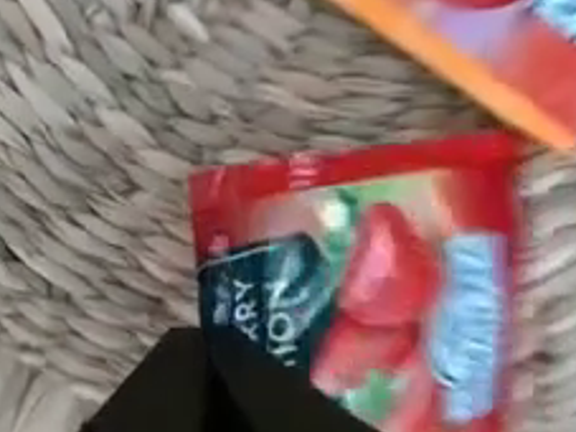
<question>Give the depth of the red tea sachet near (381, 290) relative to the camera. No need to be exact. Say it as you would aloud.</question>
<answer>thirteen centimetres</answer>
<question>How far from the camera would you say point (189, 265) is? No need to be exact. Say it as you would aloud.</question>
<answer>fourteen centimetres</answer>
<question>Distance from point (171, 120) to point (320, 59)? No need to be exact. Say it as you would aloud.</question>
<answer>three centimetres</answer>
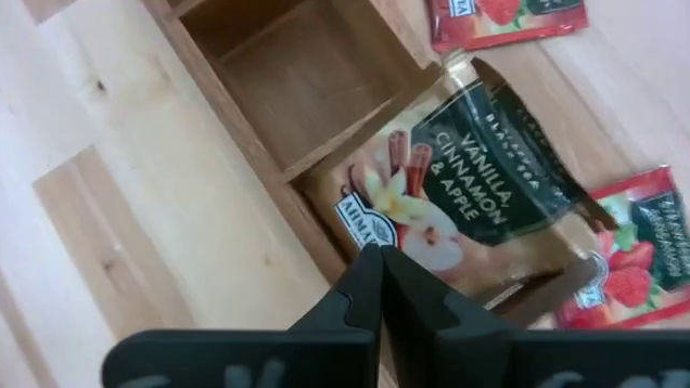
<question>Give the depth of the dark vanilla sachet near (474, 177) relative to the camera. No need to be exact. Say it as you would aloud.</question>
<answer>ten centimetres</answer>
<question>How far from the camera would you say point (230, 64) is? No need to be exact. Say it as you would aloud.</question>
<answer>eighteen centimetres</answer>
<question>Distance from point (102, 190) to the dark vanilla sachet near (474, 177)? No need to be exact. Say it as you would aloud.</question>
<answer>eighteen centimetres</answer>
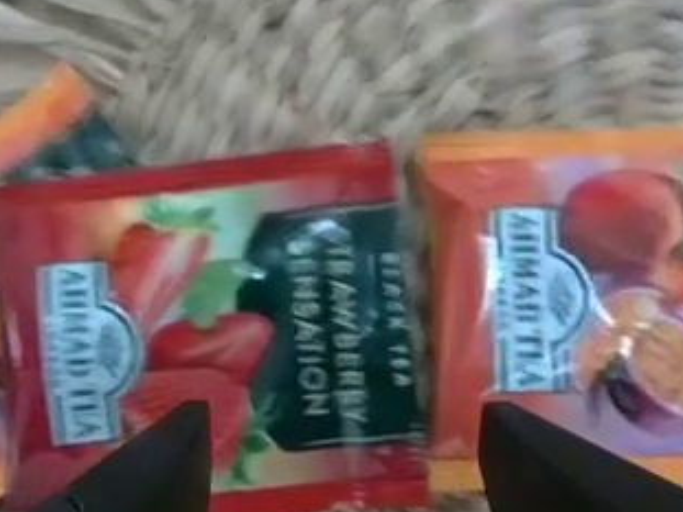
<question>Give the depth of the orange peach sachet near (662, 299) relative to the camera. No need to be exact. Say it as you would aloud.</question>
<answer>thirteen centimetres</answer>
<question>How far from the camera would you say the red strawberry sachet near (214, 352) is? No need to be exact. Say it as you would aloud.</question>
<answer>twelve centimetres</answer>
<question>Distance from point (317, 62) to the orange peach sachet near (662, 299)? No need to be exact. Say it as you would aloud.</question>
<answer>eight centimetres</answer>
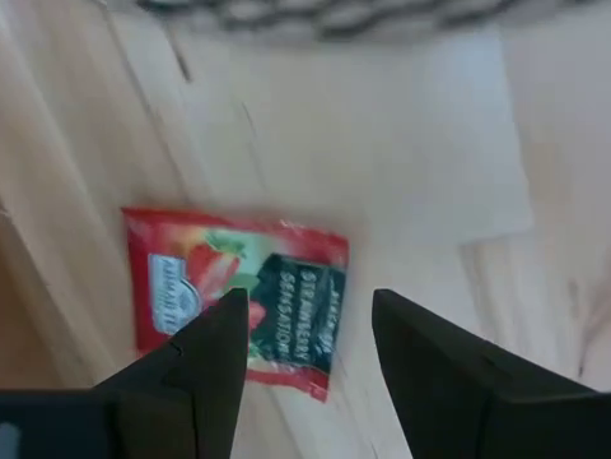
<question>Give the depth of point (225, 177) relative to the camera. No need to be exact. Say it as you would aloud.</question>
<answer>thirteen centimetres</answer>
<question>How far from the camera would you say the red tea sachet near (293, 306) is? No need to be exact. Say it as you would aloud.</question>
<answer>thirteen centimetres</answer>
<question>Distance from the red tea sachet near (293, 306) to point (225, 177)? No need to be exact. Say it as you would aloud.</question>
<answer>five centimetres</answer>
